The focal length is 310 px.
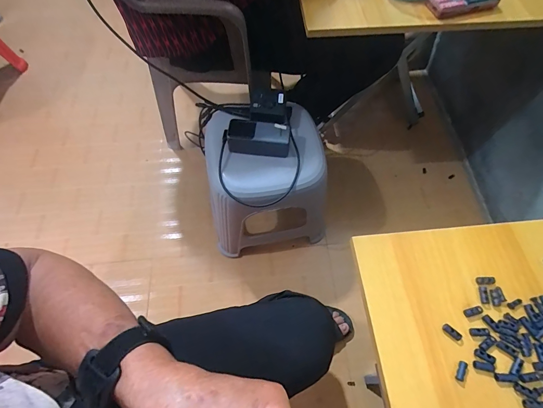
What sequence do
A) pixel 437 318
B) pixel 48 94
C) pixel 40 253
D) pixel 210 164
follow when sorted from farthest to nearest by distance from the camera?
pixel 48 94, pixel 210 164, pixel 437 318, pixel 40 253

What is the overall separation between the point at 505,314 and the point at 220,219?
0.574m

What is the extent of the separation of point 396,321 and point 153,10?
2.351 feet

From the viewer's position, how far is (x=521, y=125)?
0.797 metres

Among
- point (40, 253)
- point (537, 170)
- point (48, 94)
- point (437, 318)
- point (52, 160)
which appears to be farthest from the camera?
point (48, 94)

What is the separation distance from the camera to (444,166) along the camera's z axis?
1.023 m

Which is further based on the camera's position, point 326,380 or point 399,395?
point 326,380

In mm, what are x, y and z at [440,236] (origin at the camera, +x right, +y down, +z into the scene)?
(204, 39, 371)

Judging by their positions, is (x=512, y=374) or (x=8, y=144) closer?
(x=512, y=374)

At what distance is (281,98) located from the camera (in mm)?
688

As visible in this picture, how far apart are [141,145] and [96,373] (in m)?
0.935

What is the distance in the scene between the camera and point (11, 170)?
3.257 feet

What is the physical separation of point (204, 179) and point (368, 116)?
0.680 meters

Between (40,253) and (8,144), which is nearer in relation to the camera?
(40,253)

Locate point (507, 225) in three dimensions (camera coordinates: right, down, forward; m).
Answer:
(0.292, 0.027, 0.380)

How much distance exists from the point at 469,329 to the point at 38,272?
418 mm

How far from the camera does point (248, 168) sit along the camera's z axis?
2.175 feet

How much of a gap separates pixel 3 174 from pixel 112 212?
1.382 feet

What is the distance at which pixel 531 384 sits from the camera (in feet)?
0.980

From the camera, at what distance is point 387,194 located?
0.958 metres

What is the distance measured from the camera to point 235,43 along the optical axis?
70.5cm

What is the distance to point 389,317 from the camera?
1.096 feet

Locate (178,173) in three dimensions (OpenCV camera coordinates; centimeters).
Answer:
(-31.3, -10.4, 103.5)
